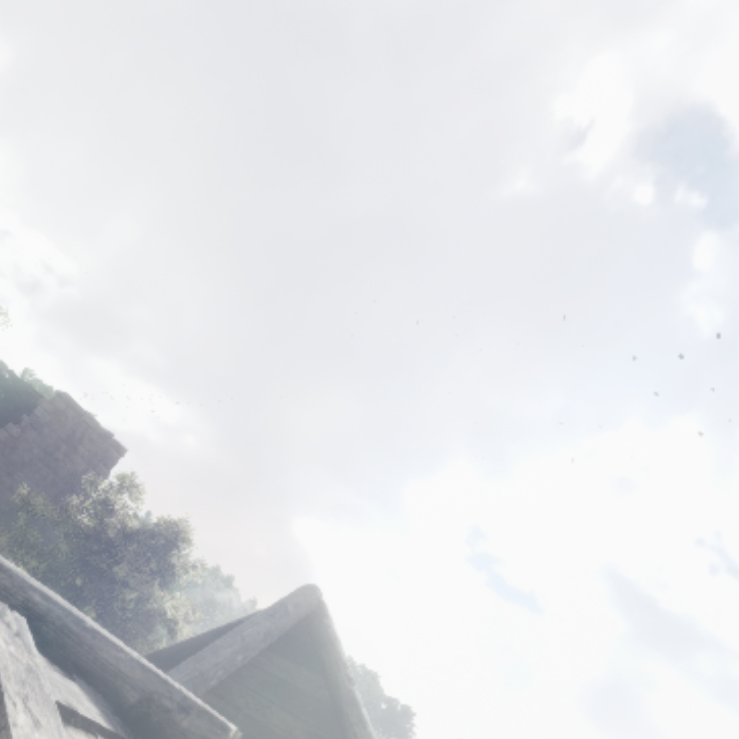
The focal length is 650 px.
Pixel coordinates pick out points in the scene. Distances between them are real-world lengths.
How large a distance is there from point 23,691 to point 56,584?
1926 centimetres

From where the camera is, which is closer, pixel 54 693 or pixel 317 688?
pixel 54 693

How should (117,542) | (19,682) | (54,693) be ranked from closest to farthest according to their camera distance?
1. (19,682)
2. (54,693)
3. (117,542)

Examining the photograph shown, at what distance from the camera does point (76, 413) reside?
87.0 ft

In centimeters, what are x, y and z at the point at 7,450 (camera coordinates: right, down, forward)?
(-1477, 331, 2425)

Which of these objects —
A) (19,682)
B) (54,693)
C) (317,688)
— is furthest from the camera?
(317,688)

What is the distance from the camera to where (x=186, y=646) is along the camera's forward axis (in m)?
11.8

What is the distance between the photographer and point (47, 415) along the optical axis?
25.5m

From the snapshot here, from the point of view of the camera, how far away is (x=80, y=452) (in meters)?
26.6

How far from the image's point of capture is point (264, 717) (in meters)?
9.97

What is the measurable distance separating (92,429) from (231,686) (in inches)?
756

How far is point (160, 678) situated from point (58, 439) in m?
24.5

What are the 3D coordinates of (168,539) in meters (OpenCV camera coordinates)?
(-6.96, 5.83, 21.25)

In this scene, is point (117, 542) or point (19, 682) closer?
point (19, 682)

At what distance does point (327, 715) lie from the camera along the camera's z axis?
31.0 feet

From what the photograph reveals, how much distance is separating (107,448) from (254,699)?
19.9m

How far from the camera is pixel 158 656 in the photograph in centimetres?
1200

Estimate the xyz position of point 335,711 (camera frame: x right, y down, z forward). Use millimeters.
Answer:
(-567, 4884, 9293)

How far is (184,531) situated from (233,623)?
35.5ft

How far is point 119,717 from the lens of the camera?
429cm

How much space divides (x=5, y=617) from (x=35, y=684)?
0.80 meters

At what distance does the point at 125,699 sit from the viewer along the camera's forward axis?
4297 mm
